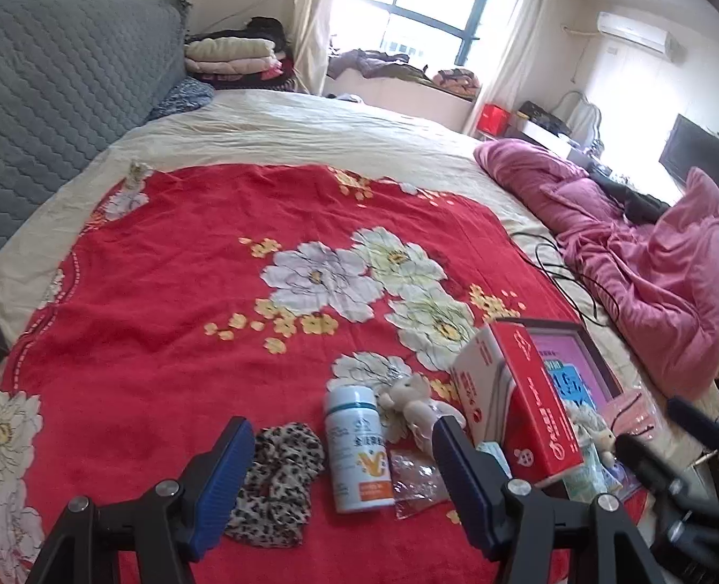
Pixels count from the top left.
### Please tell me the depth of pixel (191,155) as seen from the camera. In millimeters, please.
672

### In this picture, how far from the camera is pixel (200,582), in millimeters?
153

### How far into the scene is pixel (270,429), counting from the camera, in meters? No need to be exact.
0.26

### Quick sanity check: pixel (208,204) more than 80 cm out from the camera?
no

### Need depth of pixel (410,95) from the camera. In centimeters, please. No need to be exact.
263

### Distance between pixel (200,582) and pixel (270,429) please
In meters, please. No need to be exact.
0.15

